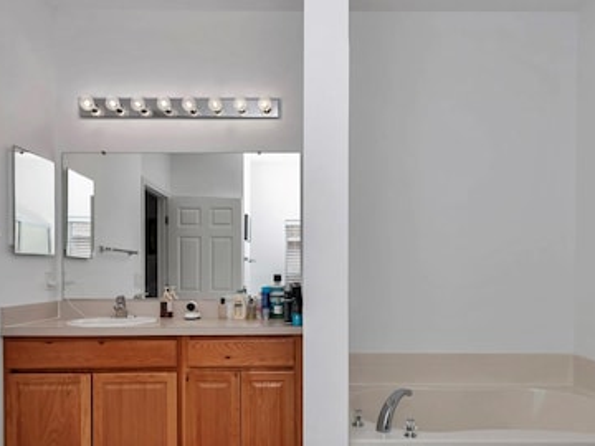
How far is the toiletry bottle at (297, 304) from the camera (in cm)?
296.5
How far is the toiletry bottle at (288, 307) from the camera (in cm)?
302.5
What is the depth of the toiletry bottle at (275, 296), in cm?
312.1
